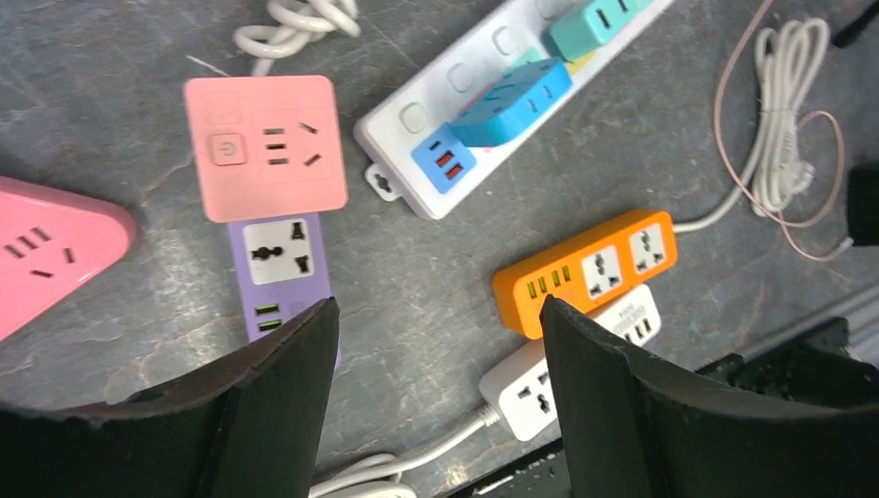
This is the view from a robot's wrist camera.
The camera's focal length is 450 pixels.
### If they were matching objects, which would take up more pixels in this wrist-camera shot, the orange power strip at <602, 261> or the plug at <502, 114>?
the plug

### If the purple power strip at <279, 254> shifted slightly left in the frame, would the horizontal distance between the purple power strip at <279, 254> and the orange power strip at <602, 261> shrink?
no

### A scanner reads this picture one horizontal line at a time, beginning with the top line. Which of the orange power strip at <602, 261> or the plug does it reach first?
the plug

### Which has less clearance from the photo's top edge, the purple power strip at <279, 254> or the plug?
the plug

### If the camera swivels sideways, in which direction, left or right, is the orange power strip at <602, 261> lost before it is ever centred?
left

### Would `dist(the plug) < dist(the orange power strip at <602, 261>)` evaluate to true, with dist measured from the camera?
yes

